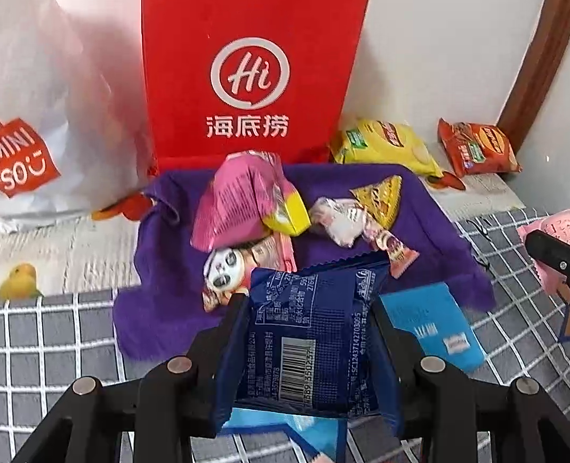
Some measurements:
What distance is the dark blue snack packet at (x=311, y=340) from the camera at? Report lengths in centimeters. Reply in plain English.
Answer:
Seen from the camera, the dark blue snack packet at (x=311, y=340) lies at a depth of 10.1 cm.
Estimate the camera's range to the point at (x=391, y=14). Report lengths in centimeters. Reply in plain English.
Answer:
The distance from the camera to the point at (x=391, y=14) is 38.4 cm.
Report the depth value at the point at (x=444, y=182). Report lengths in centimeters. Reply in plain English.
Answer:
Measured from the camera, the point at (x=444, y=182) is 49.3 cm away.
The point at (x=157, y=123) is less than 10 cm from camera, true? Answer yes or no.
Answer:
no
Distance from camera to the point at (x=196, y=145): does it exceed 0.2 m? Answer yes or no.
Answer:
yes
